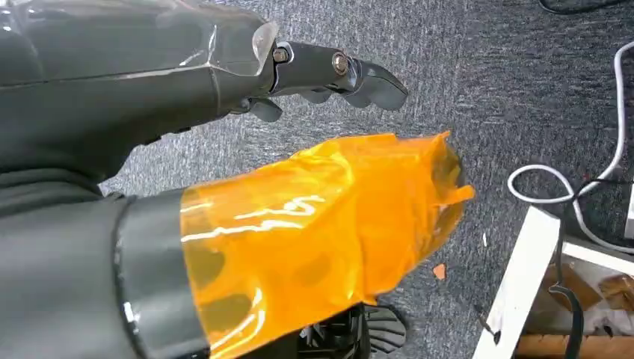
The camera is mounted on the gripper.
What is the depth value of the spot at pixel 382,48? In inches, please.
Looks like 26.6in.
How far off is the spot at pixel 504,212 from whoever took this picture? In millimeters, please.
Around 578mm.
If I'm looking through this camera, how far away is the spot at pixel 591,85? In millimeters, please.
Somewhere near 520mm.
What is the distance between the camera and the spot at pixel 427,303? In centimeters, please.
64.3cm.
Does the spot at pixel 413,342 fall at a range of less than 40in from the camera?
Yes
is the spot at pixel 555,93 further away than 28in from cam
No
